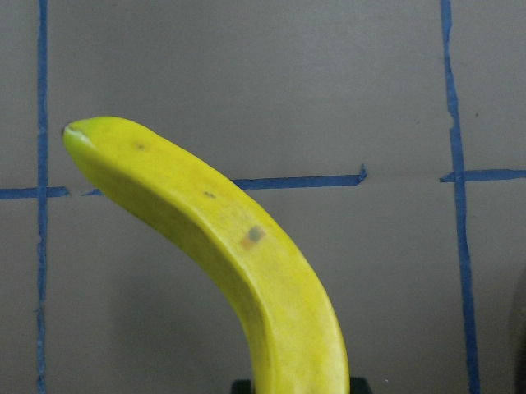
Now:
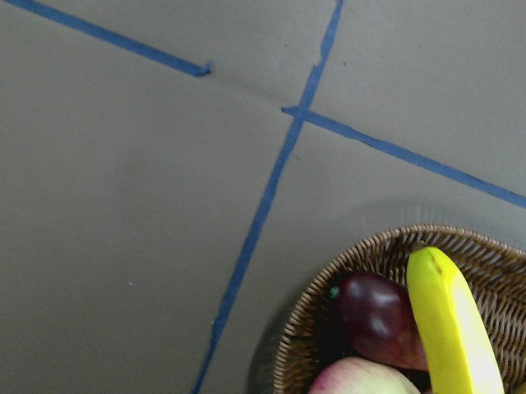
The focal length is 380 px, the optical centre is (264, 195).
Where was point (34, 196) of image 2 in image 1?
hidden
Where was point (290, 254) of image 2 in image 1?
[507, 304]
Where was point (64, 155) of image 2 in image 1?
hidden
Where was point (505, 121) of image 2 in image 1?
out of view
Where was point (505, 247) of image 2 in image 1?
out of view
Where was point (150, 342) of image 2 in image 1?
out of view
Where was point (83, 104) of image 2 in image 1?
hidden
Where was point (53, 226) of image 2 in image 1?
hidden
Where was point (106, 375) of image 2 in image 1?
out of view
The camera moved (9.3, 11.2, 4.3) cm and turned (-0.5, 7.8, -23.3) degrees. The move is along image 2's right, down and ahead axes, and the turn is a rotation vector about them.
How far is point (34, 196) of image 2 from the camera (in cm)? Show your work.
Same point in image 1: hidden, so can't triangulate
Depth ≈ 29.6 cm
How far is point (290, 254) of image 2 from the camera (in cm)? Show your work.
Same point in image 1: (507, 304)
Lens distortion: small
Corrected for the turn = (507, 304) rotated by (0.5, -7.8, 23.3) degrees = (384, 365)
Disparity in y = 365 - 254 = 111 px
Pixels from centre = 365 - 195 = 170 px
Depth = (focal length × move down - pixels from centre × move ahead) / disparity = (380 × 11.2 - 170 × 4.3) / 111 = (4256 - 731) / 111 = 3525 / 111 = 31.8 cm
